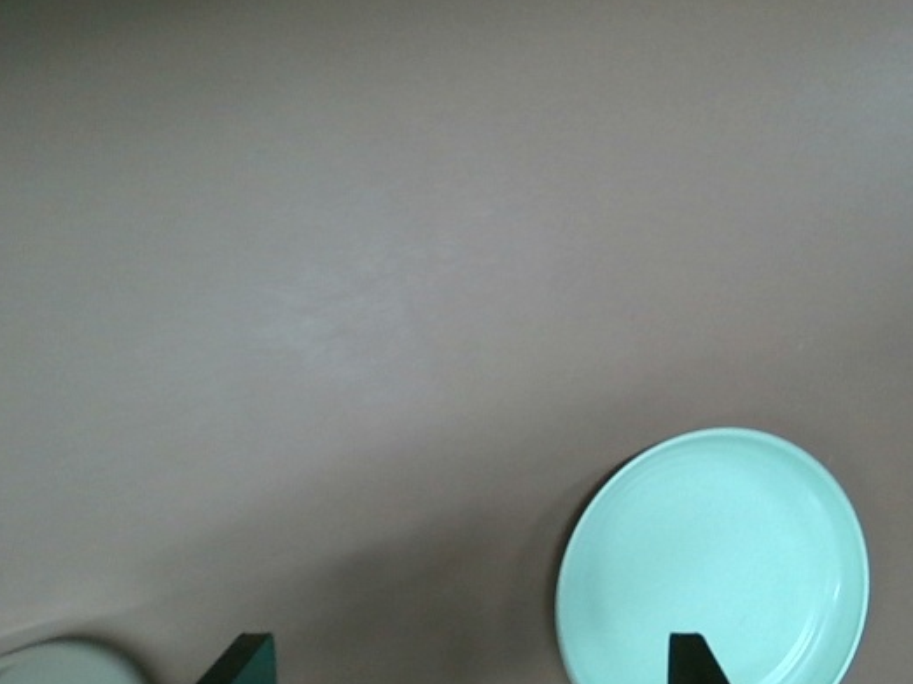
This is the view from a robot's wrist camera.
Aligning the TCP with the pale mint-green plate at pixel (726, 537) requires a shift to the right.
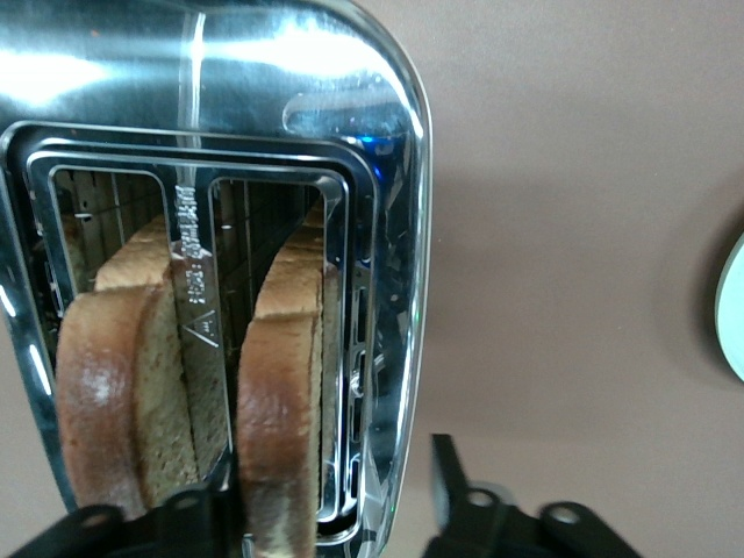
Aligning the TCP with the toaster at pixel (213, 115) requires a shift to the left.
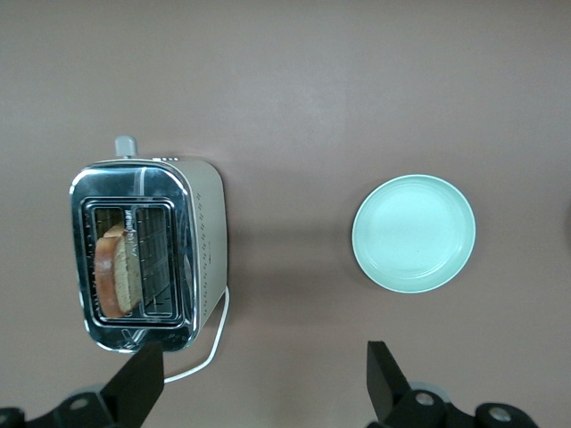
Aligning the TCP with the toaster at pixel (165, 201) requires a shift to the left.
